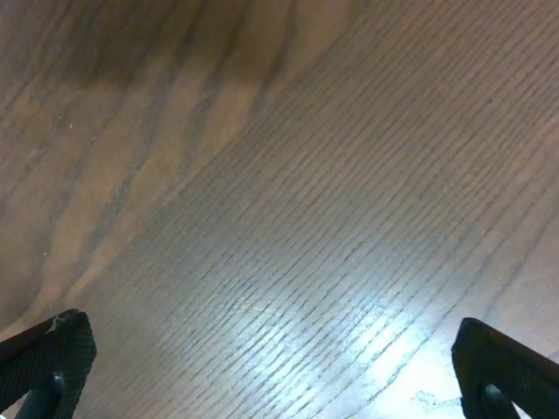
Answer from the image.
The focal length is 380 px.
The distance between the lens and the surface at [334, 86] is 7 inches.
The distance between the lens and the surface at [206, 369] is 8 inches.
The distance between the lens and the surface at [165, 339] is 8 inches.
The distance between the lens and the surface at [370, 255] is 8 inches.
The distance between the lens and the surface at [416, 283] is 8 inches.
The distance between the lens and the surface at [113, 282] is 8 inches.
